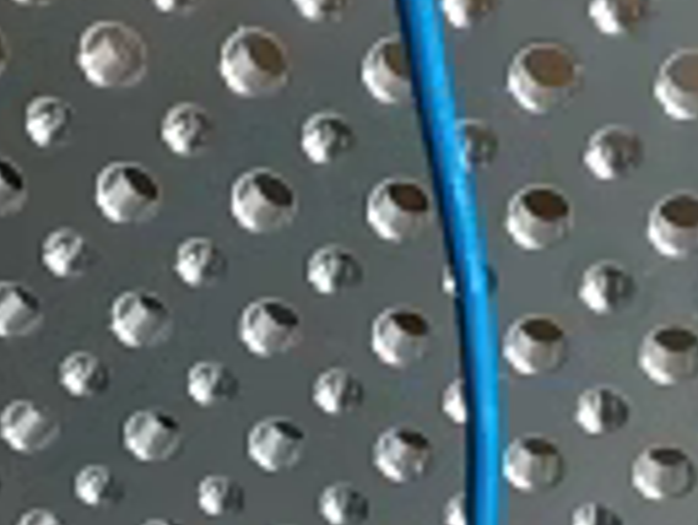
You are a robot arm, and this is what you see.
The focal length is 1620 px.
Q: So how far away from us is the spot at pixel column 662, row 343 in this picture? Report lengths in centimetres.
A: 23.9 cm from the camera.
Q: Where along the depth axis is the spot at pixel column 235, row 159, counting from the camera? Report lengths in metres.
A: That's 0.237 m.
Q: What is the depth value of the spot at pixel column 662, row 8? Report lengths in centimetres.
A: 21.6 cm.
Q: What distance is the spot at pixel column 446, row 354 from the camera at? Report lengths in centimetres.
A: Somewhere near 24.2 cm.
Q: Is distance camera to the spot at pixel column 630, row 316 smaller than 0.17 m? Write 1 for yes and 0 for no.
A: 0
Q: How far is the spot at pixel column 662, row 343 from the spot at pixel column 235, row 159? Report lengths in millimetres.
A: My estimate is 68 mm.
